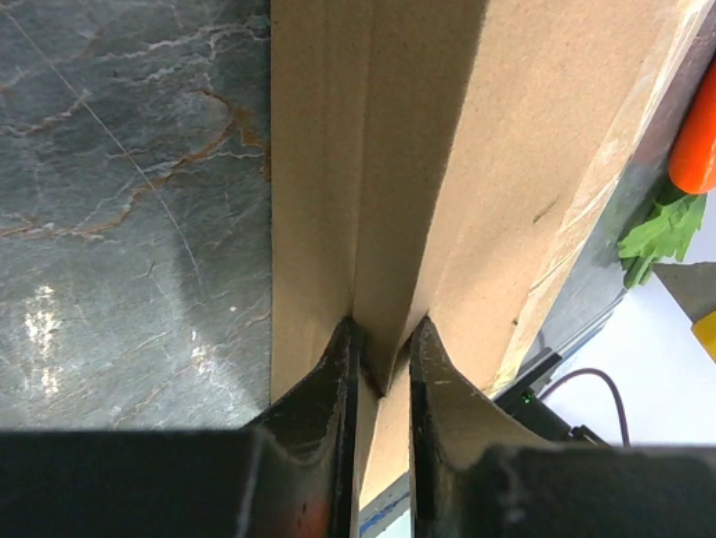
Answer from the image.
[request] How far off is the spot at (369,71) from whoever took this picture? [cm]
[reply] About 8.6 centimeters.
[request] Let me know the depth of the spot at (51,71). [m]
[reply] It's about 0.087 meters away.
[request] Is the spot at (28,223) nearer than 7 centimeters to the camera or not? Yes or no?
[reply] No.
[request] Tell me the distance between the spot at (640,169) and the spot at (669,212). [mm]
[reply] 87 millimeters or so.
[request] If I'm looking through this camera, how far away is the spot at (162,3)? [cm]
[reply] Roughly 9.1 centimeters.
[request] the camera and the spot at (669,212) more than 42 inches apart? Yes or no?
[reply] No.
